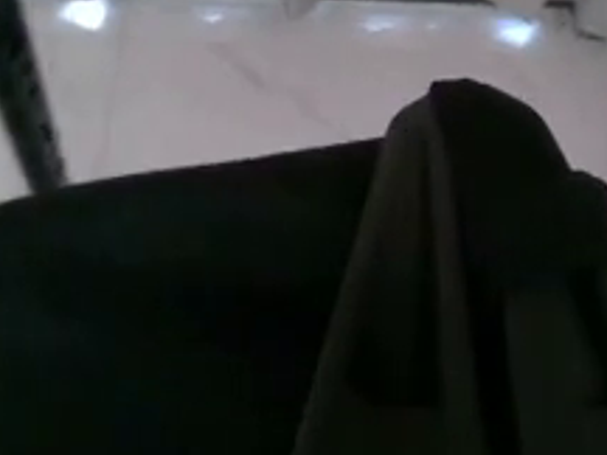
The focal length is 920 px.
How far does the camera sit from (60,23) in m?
1.596

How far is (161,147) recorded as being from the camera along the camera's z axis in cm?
146.6

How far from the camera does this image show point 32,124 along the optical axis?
696mm

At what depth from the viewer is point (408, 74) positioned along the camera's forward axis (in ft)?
5.128

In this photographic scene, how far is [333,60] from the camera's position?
5.171 ft

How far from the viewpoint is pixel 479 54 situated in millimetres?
1596

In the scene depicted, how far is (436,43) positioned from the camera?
1.611m

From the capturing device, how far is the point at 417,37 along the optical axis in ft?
5.291

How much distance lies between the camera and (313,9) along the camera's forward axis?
162.5cm
